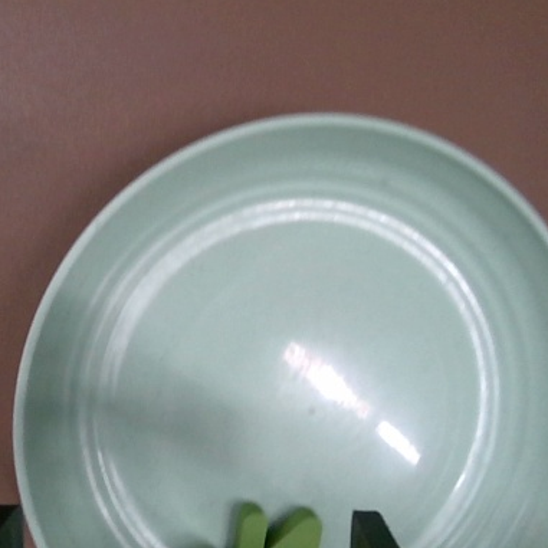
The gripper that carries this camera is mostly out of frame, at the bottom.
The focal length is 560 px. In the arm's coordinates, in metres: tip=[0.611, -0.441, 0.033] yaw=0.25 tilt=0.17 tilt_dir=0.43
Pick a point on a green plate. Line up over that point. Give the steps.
Green plate: pixel (320, 315)
Spot straight below the gripper: (178, 497)
Offset right in the picture ≈ 0.051 m
Offset up in the picture ≈ 0.062 m
Picture right, in the arm's axes = (cos(yaw), sin(yaw)) = (cos(0.25), sin(0.25)) = (0.969, 0.247)
Picture up, in the arm's axes = (-sin(yaw), cos(yaw)) = (-0.247, 0.969)
Move = offset right · picture right + offset up · picture up = 0.051 · (0.969, 0.247) + 0.062 · (-0.247, 0.969) = (0.034, 0.073) m
Goal = tip + move = (0.611, -0.441) + (0.034, 0.073) = (0.645, -0.368) m
Length of the move = √(0.034² + 0.073²) = 0.081 m
Already lined up (within 0.02 m)? 0.081 ≥ 0.02, so no
